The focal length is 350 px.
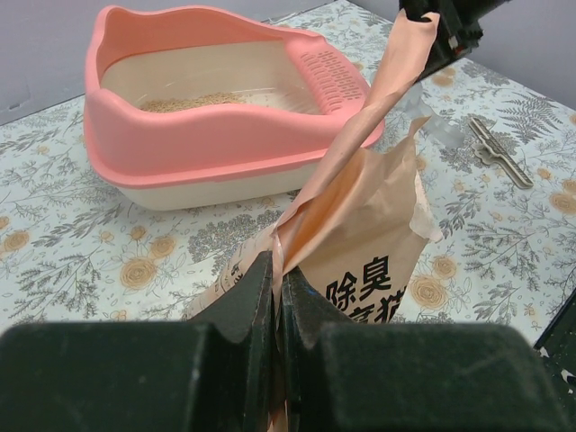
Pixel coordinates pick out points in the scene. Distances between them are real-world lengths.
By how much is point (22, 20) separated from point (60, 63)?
7.4 cm

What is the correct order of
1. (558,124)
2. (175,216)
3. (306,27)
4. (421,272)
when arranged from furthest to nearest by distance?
(306,27)
(558,124)
(175,216)
(421,272)

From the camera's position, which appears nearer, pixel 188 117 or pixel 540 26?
pixel 188 117

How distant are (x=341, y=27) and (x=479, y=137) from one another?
0.402 meters

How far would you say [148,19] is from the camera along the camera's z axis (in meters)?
0.465

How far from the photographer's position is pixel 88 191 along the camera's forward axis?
0.467 m

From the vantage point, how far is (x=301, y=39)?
53.2 cm

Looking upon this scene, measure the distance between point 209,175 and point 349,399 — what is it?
0.358 metres

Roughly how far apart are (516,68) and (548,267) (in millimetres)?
466

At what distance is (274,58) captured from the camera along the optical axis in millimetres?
557

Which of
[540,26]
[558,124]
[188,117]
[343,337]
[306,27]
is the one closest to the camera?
[343,337]

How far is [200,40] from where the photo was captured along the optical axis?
52.4cm

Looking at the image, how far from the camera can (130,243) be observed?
42.1 cm

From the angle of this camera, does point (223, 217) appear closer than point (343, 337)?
No

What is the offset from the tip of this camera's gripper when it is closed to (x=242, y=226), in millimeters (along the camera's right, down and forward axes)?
(-46, -9, 291)

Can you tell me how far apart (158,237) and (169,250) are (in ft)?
0.083

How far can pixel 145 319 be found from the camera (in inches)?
14.43

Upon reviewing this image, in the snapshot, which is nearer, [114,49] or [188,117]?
[188,117]

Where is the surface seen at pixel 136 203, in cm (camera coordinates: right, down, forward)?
(-18.7, -2.0, 45.6)

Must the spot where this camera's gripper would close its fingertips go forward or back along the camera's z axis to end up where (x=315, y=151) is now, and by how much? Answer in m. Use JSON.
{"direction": "forward", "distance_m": 0.253}

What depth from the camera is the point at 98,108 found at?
33.2 centimetres

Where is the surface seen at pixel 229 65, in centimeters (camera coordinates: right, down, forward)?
(-8.1, -24.6, 56.1)

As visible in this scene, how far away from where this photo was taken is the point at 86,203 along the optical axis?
454mm

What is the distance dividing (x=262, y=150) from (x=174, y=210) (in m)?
0.150

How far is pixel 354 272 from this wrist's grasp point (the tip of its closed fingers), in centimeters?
4.1

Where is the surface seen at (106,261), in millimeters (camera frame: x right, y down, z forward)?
(-201, 49, 405)

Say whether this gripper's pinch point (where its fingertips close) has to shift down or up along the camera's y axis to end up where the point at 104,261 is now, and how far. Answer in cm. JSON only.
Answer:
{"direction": "down", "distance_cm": 3.1}
